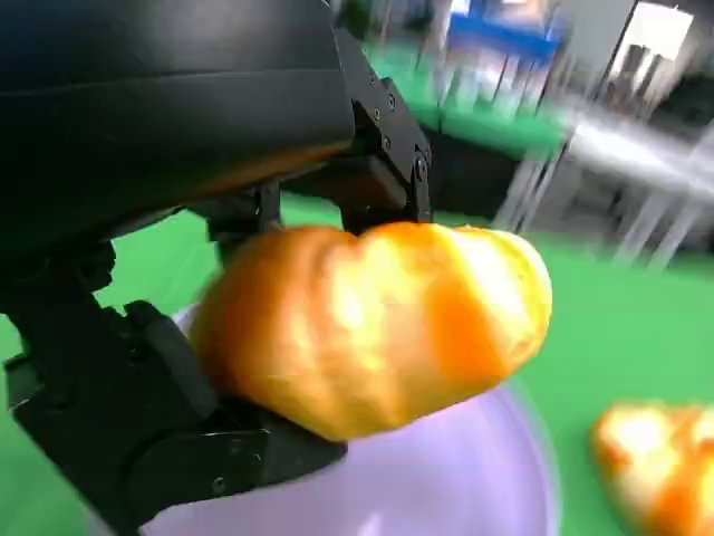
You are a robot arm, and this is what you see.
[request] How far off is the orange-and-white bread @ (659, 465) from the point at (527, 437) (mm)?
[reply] 62 mm
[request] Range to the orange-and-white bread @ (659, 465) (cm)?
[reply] 20.8 cm
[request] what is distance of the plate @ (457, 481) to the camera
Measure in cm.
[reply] 19.9 cm
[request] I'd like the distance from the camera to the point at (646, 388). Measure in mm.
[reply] 304 mm
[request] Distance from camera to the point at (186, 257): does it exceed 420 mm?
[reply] no
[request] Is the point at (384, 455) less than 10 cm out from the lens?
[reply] no
